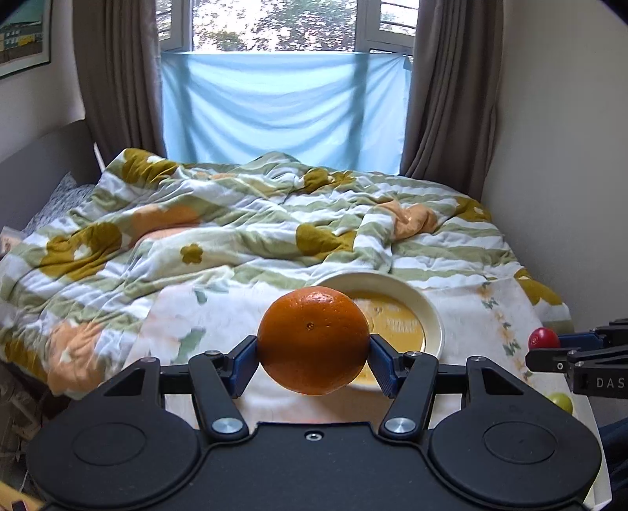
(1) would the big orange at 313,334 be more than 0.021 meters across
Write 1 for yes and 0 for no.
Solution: 1
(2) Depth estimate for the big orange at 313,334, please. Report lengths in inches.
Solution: 4.9
